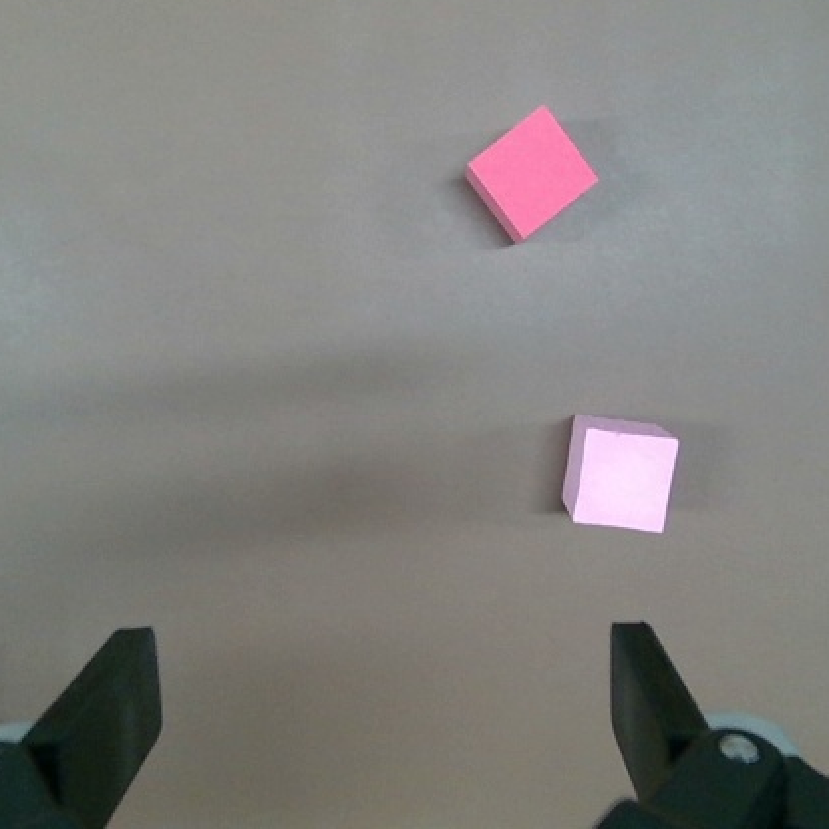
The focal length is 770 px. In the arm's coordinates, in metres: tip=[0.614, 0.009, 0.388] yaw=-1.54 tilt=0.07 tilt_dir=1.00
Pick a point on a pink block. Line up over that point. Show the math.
Pink block: pixel (533, 171)
Where the gripper would land: (449, 395)
Gap right in the image ~ 0.056 m
Gap up in the image ~ 0.148 m
Image right, in the arm's axes = (cos(yaw), sin(yaw)) = (cos(-1.54), sin(-1.54)) = (0.031, -1.000)
Image up, in the arm's axes = (-sin(yaw), cos(yaw)) = (1.000, 0.031)
Move = gap right * image right + gap up * image up = 0.056 * (0.031, -1.000) + 0.148 * (1.000, 0.031) = (0.150, -0.051) m
Target = tip + move = (0.614, 0.009) + (0.150, -0.051) = (0.764, -0.042) m
Length of the move = sqrt(0.150**2 + (-0.051)**2) = 0.158 m
Already lined up (within 0.02 m)? 0.158 >= 0.02, so no
